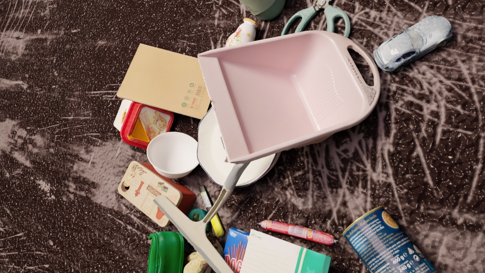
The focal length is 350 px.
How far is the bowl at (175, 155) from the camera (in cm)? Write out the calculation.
Opposite edges: (146, 155), (196, 155)
True size ~ 11.3 cm
Size in the image = 196 - 146 = 50 px
Distance from the camera = focal length * true size / size in the image = 350 * 11.3 / 50 = 79.1 cm
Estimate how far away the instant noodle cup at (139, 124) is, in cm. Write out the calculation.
Opposite edges: (116, 115), (170, 130)
True size ~ 13.7 cm
Size in the image = sqrt((170 - 116)**2 + (130 - 115)**2) = 56 px
Distance from the camera = focal length * true size / size in the image = 350 * 13.7 / 56 = 85.6 cm
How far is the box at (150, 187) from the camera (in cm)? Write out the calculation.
Opposite edges: (125, 172), (187, 213)
True size ~ 16.9 cm
Size in the image = sqrt((187 - 125)**2 + (213 - 172)**2) = 74 px
Distance from the camera = focal length * true size / size in the image = 350 * 16.9 / 74 = 79.9 cm
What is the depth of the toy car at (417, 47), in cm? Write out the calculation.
Opposite edges: (377, 65), (449, 21)
True size ~ 13.9 cm
Size in the image = sqrt((449 - 377)**2 + (65 - 21)**2) = 84 px
Distance from the camera = focal length * true size / size in the image = 350 * 13.9 / 84 = 57.9 cm
